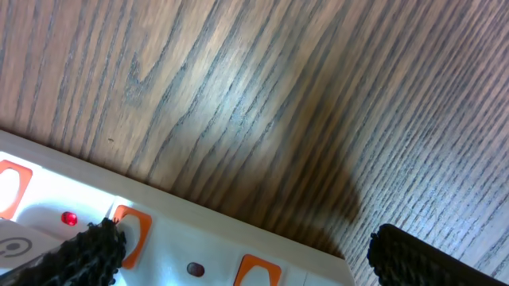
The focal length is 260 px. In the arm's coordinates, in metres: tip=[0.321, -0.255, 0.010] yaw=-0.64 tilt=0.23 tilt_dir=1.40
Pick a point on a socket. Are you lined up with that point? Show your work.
Socket: at (198, 246)
Spot straight below the gripper: (257, 209)
Error right in the image ≈ -0.020 m
Error up in the image ≈ -0.006 m
Image right, in the arm's axes = (cos(yaw), sin(yaw)) = (cos(-0.64), sin(-0.64)) = (0.802, -0.597)
Image up, in the arm's axes = (-sin(yaw), cos(yaw)) = (0.597, 0.802)
Move = error right · image right + error up · image up = -0.020 · (0.802, -0.597) + (-0.006) · (0.597, 0.802) = (-0.020, 0.007) m
Target = tip + move = (0.321, -0.255) + (-0.020, 0.007) = (0.301, -0.248) m
Distance to move = √((-0.020)² + 0.007²) = 0.021 m
Lined up (within 0.02 m)? 0.021 ≥ 0.02, so no
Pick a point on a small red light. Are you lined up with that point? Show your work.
Small red light: at (69, 218)
Spot straight below the gripper: (257, 209)
Error right in the image ≈ -0.073 m
Error up in the image ≈ 0.003 m
Image right, in the arm's axes = (cos(yaw), sin(yaw)) = (cos(-0.64), sin(-0.64)) = (0.802, -0.597)
Image up, in the arm's axes = (-sin(yaw), cos(yaw)) = (0.597, 0.802)
Move = error right · image right + error up · image up = -0.073 · (0.802, -0.597) + 0.003 · (0.597, 0.802) = (-0.057, 0.046) m
Target = tip + move = (0.321, -0.255) + (-0.057, 0.046) = (0.264, -0.209) m
Distance to move = √((-0.057)² + 0.046²) = 0.073 m
Lined up (within 0.02 m)? 0.073 ≥ 0.02, so no
